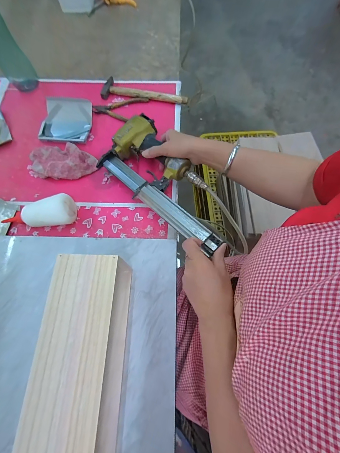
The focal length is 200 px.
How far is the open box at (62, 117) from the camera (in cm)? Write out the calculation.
Edge pixels: (41, 124), (92, 124)
Real span parallel to the image plane: about 13.5 cm
Span in the image = 92 - 41 = 51 px
Distance from the camera = focal length * real span / span in the image = 200 * 13.5 / 51 = 52.9 cm
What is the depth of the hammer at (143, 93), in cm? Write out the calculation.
Edge pixels: (100, 92), (187, 98)
Real span parallel to the image plane: about 25.2 cm
Span in the image = sqrt((187 - 100)^2 + (98 - 92)^2) = 87 px
Distance from the camera = focal length * real span / span in the image = 200 * 25.2 / 87 = 57.9 cm
